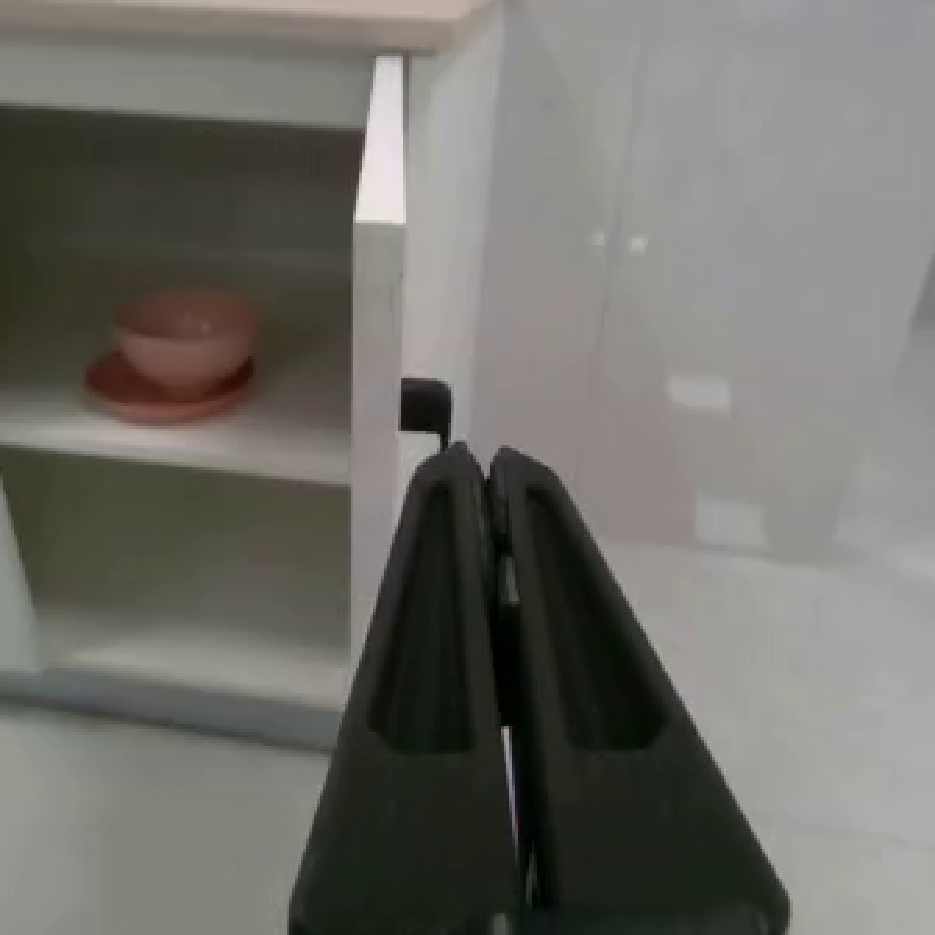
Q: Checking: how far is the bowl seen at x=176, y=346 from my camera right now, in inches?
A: about 34.1 inches
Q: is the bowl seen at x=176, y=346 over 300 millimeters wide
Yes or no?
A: no
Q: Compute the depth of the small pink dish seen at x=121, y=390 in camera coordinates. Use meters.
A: about 0.899 meters
